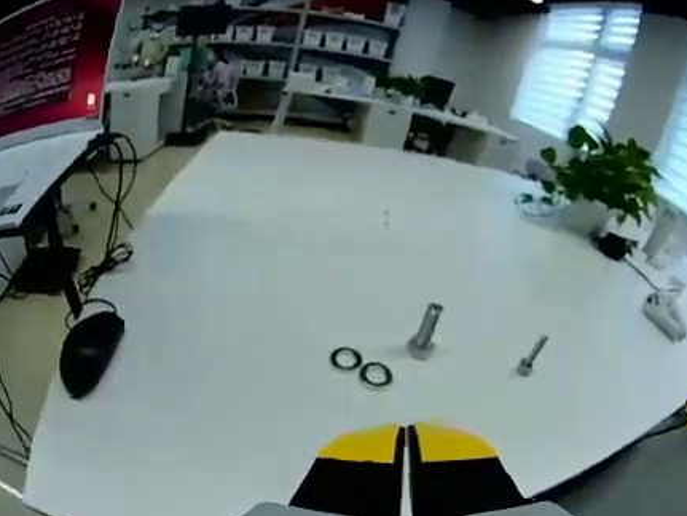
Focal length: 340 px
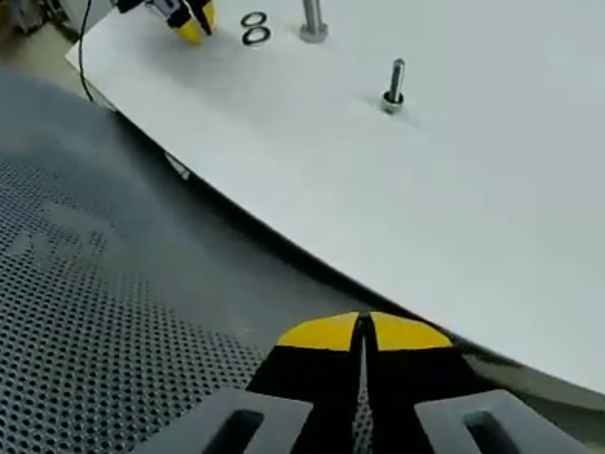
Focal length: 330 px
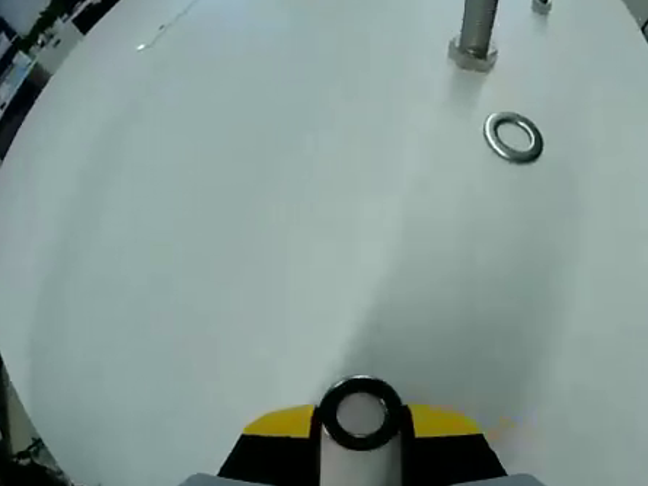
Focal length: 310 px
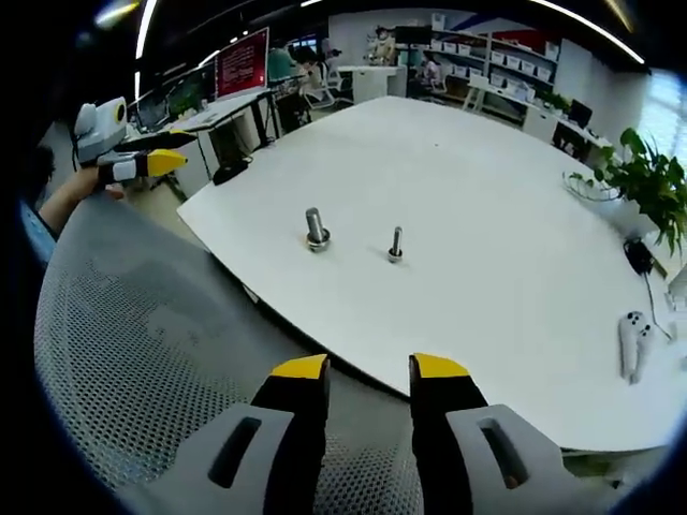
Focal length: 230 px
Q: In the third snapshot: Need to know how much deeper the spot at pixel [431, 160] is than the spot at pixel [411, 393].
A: Just about 3cm.
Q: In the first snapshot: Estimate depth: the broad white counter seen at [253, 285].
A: 45cm.
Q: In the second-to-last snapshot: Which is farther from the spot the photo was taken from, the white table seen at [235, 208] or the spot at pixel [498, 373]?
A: the white table seen at [235, 208]
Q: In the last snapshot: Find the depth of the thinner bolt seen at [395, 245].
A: Roughly 30cm.
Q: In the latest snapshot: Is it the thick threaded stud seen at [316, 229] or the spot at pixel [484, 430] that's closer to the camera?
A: The spot at pixel [484, 430], by the look of it.
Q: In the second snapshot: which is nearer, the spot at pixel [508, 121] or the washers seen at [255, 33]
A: Closer: the spot at pixel [508, 121]
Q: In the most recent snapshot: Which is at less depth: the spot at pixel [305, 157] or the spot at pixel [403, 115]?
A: The spot at pixel [305, 157] is nearer.
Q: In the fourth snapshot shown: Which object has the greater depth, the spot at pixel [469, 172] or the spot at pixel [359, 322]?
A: the spot at pixel [469, 172]
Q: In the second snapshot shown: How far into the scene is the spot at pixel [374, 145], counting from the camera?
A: 28cm from the camera.
